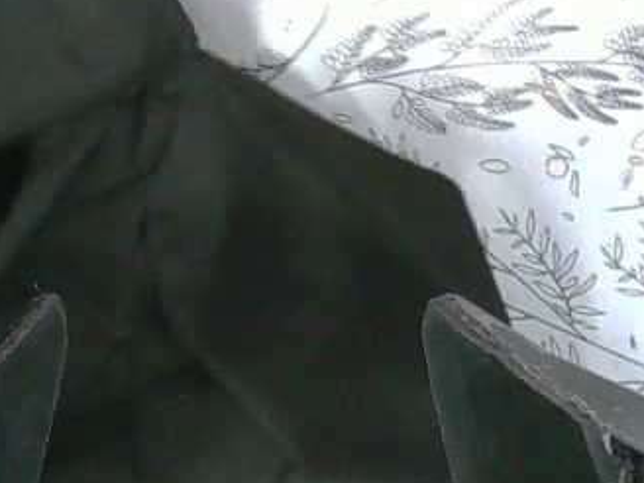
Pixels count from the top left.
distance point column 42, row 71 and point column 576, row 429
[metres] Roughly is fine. 0.19 m
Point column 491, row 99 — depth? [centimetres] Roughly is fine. 22 cm
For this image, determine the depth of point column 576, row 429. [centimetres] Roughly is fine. 8 cm
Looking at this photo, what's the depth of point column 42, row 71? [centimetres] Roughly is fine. 22 cm
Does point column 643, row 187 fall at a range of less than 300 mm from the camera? Yes
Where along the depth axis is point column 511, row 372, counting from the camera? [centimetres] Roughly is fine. 10 cm
